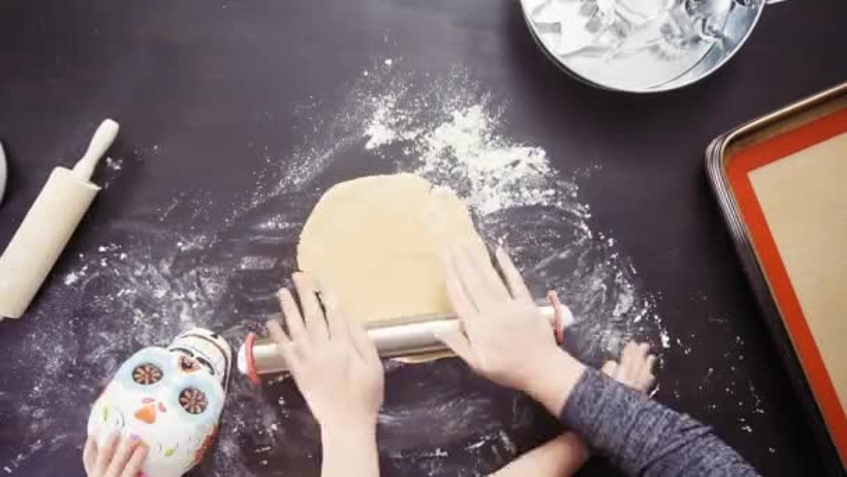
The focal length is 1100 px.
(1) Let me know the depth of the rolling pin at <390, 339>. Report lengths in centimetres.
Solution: 123.2 cm or so.
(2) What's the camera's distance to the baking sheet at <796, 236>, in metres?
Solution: Approximately 1.322 m.
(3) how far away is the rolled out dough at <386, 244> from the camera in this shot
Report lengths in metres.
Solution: 1.297 m from the camera.
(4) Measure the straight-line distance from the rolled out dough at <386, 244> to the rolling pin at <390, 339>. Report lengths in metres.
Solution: 0.125 m
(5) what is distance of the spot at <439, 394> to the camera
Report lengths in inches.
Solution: Estimated at 51.0 in.
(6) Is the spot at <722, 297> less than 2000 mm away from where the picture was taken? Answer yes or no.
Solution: yes
